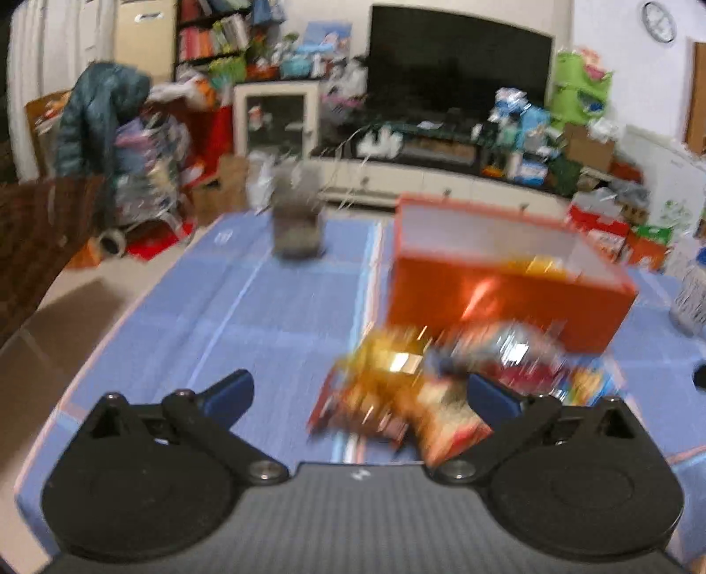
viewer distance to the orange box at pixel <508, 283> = 11.7 inches
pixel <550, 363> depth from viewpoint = 9.3 inches
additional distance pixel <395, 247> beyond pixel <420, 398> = 2.4 inches
